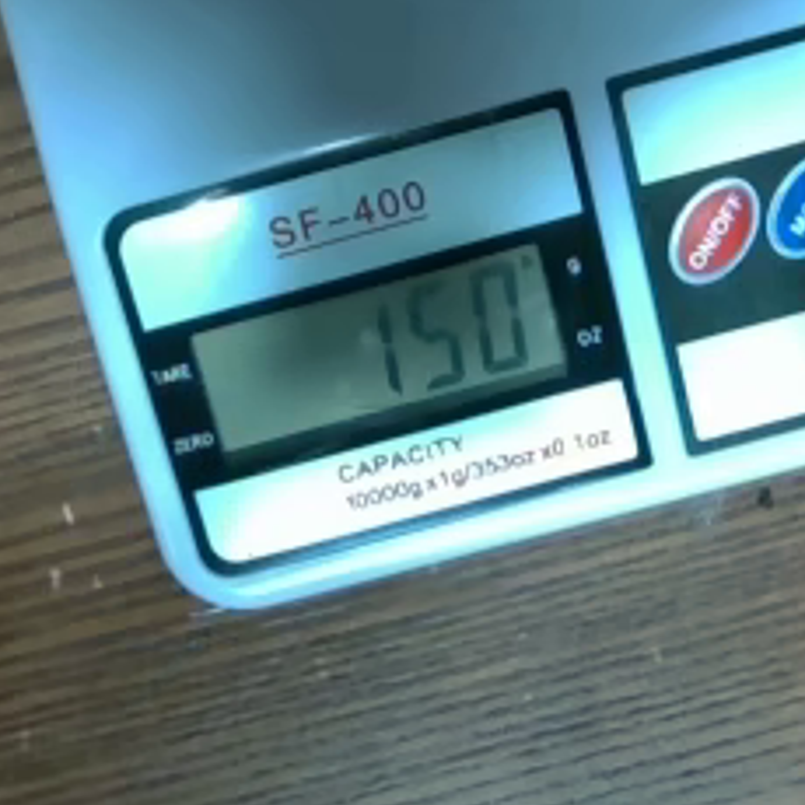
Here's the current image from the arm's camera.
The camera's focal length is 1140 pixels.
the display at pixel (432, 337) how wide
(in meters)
0.018 meters
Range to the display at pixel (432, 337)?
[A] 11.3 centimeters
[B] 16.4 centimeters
B
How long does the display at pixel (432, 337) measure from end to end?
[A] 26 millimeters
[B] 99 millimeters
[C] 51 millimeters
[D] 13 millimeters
C
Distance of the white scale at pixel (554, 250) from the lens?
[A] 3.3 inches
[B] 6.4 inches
B
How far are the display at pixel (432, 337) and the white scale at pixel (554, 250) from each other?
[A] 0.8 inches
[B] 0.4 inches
A
